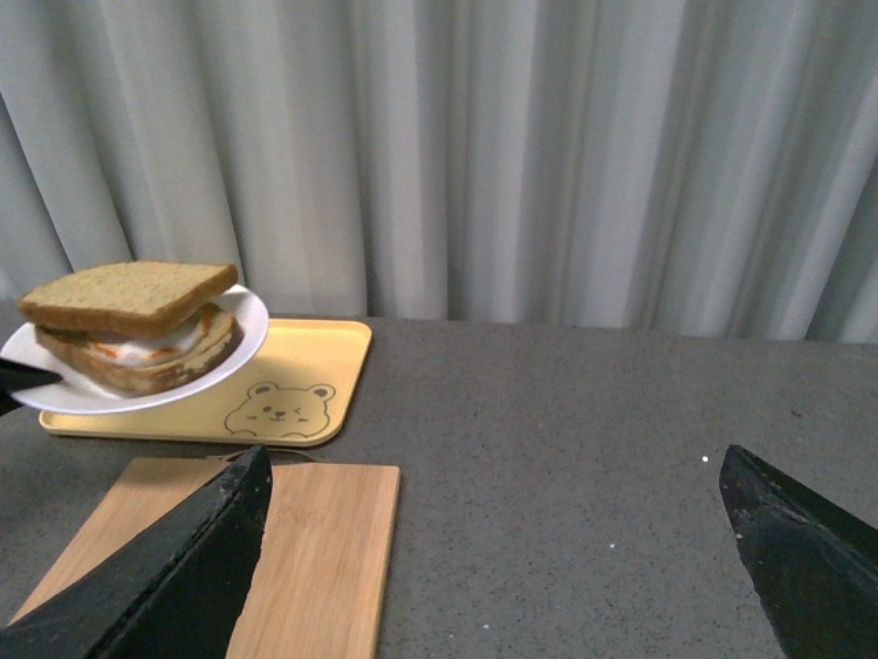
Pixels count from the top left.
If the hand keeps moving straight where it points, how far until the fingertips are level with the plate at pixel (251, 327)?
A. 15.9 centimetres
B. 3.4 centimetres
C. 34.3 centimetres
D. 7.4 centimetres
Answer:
C
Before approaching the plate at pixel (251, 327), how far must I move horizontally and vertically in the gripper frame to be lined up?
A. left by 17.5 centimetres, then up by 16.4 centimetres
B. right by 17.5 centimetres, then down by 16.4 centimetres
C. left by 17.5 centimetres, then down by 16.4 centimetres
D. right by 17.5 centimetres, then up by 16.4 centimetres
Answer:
C
